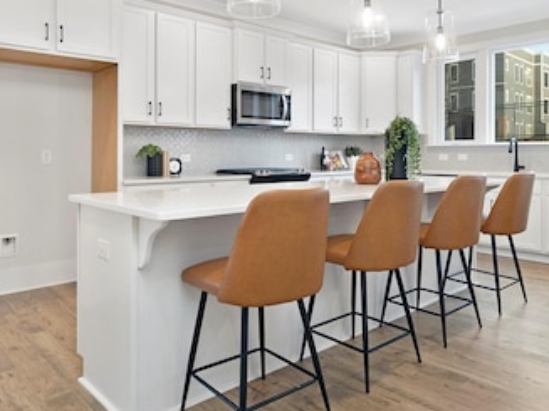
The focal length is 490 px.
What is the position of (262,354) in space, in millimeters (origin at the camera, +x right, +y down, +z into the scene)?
(-53, 692, 2329)

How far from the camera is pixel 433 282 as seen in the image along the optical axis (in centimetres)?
365

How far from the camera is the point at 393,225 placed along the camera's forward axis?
89.1 inches

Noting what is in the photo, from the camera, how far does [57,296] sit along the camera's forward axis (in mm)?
3909

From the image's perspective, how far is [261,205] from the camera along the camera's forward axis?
1.70 meters

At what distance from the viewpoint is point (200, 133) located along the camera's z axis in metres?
5.00

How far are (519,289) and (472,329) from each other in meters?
1.14

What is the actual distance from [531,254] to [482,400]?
327 cm

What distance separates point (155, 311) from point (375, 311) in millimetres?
1601

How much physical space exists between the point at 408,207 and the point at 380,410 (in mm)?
905

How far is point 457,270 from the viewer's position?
3.92 m

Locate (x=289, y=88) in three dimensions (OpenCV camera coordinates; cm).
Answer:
(17, -134, 541)

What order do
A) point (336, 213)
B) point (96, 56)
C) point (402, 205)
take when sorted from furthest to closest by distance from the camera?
1. point (96, 56)
2. point (336, 213)
3. point (402, 205)

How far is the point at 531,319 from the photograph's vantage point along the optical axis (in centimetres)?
327

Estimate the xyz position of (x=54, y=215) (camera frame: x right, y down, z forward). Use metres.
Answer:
(-1.88, 0.07, 4.22)

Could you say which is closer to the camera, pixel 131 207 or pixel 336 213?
pixel 131 207

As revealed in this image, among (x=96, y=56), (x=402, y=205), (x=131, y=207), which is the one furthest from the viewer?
(x=96, y=56)

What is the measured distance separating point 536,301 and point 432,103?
315cm

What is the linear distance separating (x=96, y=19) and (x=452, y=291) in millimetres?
3558

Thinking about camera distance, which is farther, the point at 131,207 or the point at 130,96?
the point at 130,96

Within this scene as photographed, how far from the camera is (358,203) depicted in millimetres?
2964

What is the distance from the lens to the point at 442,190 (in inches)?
122

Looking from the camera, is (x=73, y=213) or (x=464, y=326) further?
(x=73, y=213)
